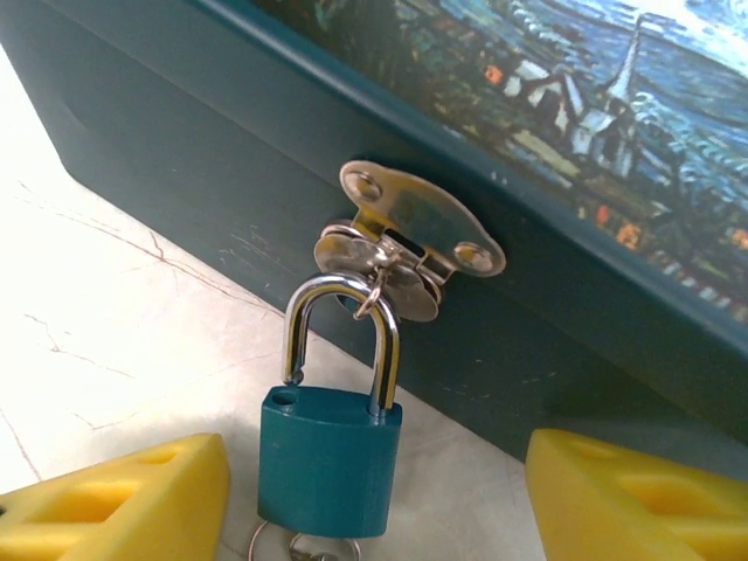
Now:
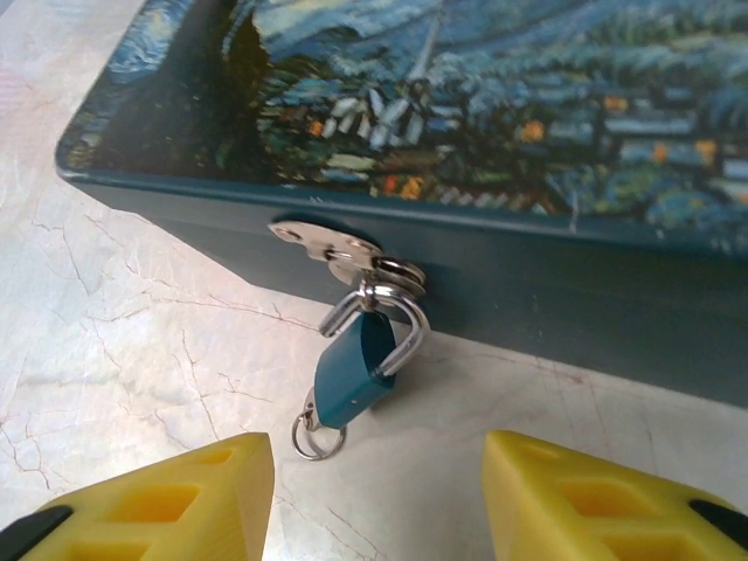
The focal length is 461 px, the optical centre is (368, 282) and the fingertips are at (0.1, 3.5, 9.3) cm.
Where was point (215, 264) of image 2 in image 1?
[36, 125]
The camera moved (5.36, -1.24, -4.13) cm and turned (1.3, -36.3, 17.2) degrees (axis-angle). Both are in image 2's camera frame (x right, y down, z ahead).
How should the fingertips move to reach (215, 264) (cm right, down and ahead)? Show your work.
Same point in image 1: (36, 125)
Lens distortion: small
Without the rotation = (36, 125) rotated by (-1.3, 36.3, -17.2) degrees = (348, 212)
Parallax in x = 348 - 215 = 133 px
Pixels from centre = 348 - 368 = -20 px
Depth = (focal length × move right - pixels from centre × move ahead) / parallax = (461 × 5.36 - (-20) × (-4.13)) / 133 = (2470.96 - 82.6) / 133 = 2388.36 / 133 = 18.0 cm
Right of the camera = (x - centre x) × depth / focal length = (215 - 368) × 18.0 / 461 = -6.0 cm
Down from the camera = (y - centre y) × depth / focal length = (264 - 282) × 18.0 / 461 = -0.7 cm
From the fingertips = (right, down, depth) - fingertips = (-6.0, -0.7, 18.0) - (0.1, 3.5, 9.3) = (-6.1, -4.2, 8.7) cm
Between the fingers? no
